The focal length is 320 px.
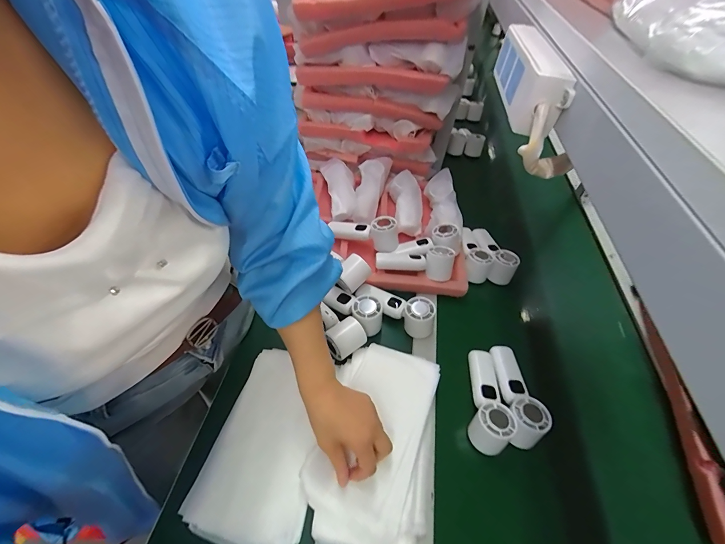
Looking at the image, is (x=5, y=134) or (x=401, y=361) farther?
(x=401, y=361)

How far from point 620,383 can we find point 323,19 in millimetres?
869

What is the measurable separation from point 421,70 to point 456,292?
455 mm

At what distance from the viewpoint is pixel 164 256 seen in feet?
0.816

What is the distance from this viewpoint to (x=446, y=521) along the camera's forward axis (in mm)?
491

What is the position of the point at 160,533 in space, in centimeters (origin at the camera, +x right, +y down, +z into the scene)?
(-24.1, 31.2, 38.4)

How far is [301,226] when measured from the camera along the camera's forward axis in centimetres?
36.1

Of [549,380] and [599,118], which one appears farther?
[549,380]

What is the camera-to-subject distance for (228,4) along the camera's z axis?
187 mm

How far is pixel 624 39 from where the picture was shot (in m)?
0.266

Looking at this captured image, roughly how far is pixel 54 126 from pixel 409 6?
2.050 ft

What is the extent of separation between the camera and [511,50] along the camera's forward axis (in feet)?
1.078

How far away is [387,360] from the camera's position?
530 mm

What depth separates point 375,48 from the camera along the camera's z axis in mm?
634

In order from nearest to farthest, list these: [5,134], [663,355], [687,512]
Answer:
[5,134] → [687,512] → [663,355]

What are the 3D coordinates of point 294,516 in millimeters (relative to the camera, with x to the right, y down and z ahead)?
(-85, 305, 401)

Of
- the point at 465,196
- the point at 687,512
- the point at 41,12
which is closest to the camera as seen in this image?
the point at 41,12

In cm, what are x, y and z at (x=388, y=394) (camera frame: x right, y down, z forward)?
(4.0, 18.9, 49.7)

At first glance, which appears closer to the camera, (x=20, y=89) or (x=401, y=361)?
(x=20, y=89)

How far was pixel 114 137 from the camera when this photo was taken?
175 mm

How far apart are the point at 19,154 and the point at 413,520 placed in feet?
1.638

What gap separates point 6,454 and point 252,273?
0.233 meters

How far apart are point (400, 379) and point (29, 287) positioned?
44.2 cm
